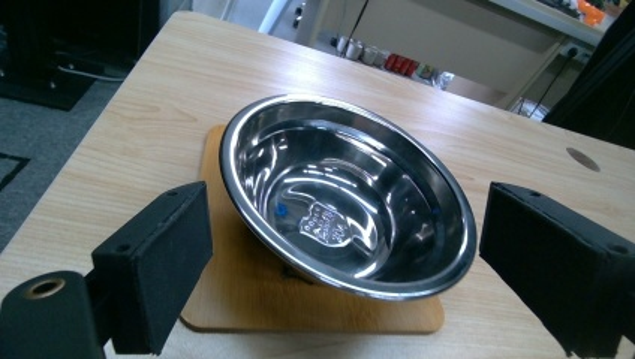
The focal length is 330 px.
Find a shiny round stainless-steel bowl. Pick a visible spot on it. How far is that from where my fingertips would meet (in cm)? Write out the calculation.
Where the fingertips would meet: at (345, 201), depth: about 11.4 cm
Shiny round stainless-steel bowl: at (349, 198), depth: about 21.1 cm
Forward = object depth - fingertip depth = 21.1 - 11.4 = 9.7 cm
Right of the fingertips: about 1.1 cm
Down from the fingertips: about 0.4 cm
Total distance = sqrt(forward^2 + right^2 + down^2) = sqrt(9.7^2 + 1.1^2 + 0.4^2) = 9.8 cm
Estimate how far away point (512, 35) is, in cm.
154.8
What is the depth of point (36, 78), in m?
1.091
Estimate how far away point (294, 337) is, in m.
0.148
